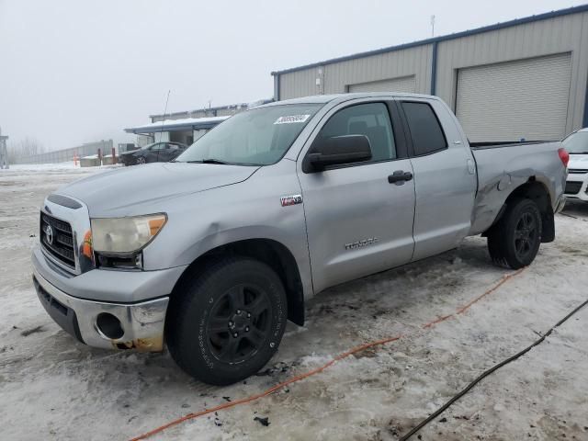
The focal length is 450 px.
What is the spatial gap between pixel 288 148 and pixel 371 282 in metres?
2.06

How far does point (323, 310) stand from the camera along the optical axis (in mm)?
3904

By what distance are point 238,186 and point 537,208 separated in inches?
147

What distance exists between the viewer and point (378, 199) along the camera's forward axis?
3369 mm

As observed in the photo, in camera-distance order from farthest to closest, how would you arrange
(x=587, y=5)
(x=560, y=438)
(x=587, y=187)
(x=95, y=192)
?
(x=587, y=5), (x=587, y=187), (x=95, y=192), (x=560, y=438)

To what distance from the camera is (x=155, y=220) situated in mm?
2396

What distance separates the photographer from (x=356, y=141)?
2930 mm

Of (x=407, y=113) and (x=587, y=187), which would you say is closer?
(x=407, y=113)

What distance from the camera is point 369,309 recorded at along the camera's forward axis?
3.92m

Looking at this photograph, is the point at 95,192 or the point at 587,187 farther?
the point at 587,187

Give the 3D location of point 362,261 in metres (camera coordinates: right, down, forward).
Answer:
(0.51, 0.31, 3.37)

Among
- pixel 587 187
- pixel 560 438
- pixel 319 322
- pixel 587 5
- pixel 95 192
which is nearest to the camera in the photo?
pixel 560 438

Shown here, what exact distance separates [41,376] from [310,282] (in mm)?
1838

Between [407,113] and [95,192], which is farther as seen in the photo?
[407,113]

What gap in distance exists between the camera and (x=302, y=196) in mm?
2938

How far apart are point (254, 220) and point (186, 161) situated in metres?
1.23

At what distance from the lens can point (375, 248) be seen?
343 centimetres

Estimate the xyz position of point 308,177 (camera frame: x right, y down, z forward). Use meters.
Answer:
(0.10, -0.29, 3.01)

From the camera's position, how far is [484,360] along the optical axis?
3023 millimetres

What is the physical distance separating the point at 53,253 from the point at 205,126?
1198 inches

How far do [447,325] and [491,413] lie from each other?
114 centimetres

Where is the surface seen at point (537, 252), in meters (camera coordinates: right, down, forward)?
(3.00, 0.39, 5.54)

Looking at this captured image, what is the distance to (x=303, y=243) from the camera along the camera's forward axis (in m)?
2.95
